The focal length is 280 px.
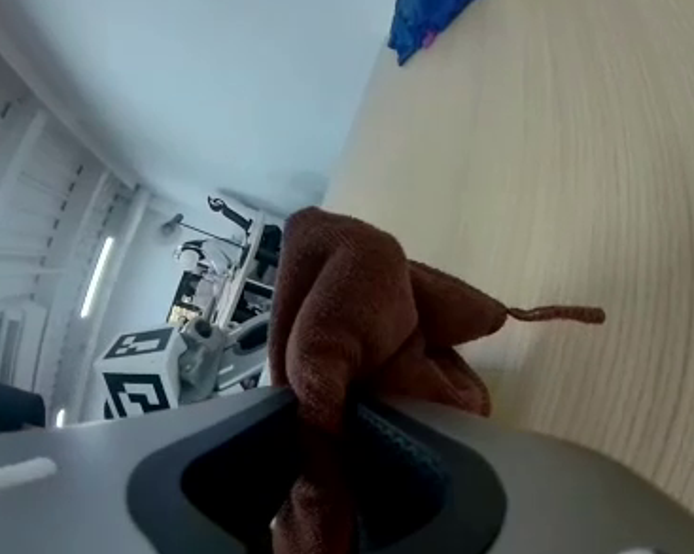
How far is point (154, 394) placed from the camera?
0.566ft

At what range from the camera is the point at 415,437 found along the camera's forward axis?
0.235 feet

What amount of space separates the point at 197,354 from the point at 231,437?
18.2cm

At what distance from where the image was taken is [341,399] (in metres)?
0.088

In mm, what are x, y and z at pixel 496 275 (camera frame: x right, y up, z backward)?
(104, 0, -189)

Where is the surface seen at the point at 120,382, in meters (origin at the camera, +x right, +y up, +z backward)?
(-0.163, -0.082, -0.169)

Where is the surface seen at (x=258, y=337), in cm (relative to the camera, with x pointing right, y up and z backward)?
(-8.0, -5.6, -25.0)

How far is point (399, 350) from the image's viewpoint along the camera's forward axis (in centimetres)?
10.4

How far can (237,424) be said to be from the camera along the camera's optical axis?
71mm

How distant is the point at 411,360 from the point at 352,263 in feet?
0.149

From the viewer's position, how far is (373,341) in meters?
0.095

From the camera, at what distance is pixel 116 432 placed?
57 millimetres

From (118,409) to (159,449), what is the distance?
18.5 cm

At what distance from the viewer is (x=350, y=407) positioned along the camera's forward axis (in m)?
0.091

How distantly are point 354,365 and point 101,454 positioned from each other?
7.5 centimetres

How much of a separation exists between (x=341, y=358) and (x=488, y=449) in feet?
0.159

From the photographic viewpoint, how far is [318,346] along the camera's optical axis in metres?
0.086
